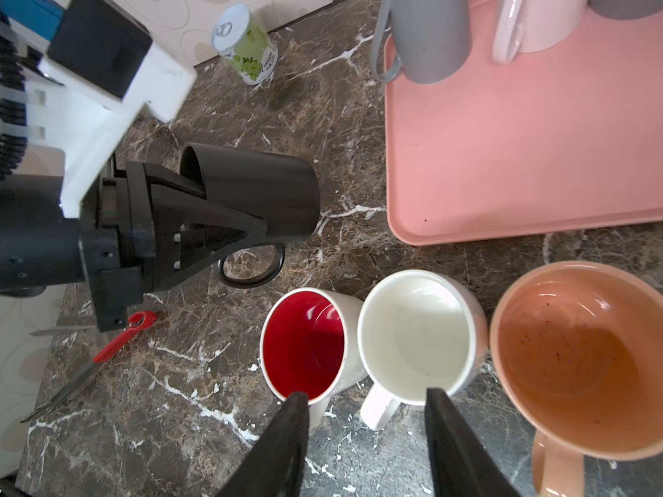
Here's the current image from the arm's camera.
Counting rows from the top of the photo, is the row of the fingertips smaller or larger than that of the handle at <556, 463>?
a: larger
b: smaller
b: smaller
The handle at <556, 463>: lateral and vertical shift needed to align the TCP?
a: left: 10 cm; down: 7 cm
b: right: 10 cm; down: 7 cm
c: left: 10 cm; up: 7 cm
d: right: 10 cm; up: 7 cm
b: right: 10 cm; down: 7 cm
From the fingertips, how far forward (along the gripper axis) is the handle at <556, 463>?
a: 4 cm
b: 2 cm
b: 2 cm
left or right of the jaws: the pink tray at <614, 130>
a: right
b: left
a: right
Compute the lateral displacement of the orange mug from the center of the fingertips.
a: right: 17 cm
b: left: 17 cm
a: right: 17 cm
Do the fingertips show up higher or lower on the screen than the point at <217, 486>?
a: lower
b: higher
b: higher
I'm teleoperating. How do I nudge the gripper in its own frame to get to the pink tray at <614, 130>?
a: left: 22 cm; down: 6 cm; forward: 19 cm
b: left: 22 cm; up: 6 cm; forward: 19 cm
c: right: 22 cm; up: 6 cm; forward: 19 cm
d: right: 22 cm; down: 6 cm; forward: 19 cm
c: right: 22 cm; up: 6 cm; forward: 19 cm
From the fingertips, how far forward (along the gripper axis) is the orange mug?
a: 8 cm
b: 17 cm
a: 8 cm
